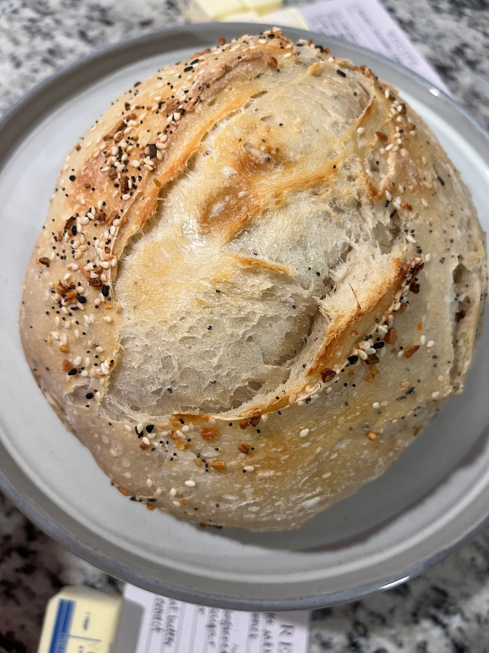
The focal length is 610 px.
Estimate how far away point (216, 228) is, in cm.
25.7
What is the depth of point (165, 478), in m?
0.273
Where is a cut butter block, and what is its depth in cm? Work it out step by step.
Pixel: (286, 18)
Opposite edges: (260, 16), (307, 21)
Size in the image = √((307 − 260)² + (21 − 16)²) = 47 px
Physical size ≈ 3.1 cm
Depth = focal length × physical size ÷ size in the image = 610 × 3.1 ÷ 47 = 40.2 cm
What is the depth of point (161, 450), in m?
0.268
